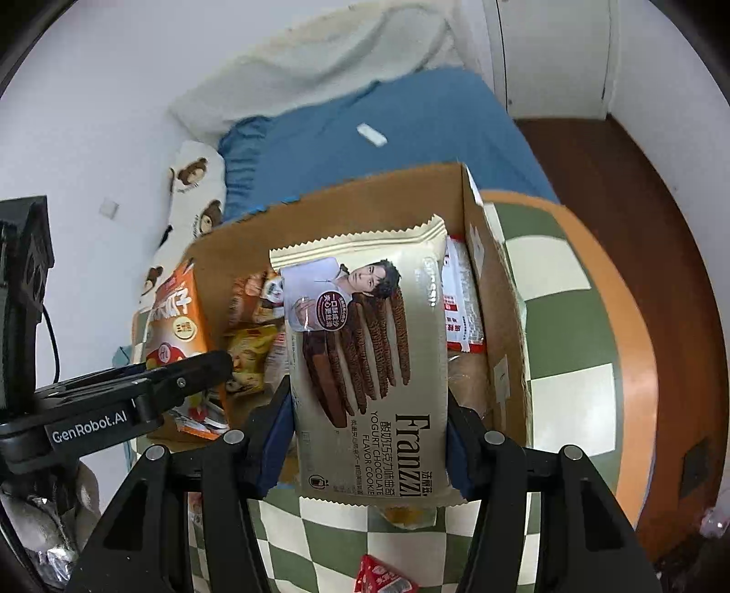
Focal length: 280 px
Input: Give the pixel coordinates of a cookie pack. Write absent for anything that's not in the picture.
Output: (369, 364)
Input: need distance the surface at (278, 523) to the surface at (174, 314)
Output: It comes to 11.3 in.
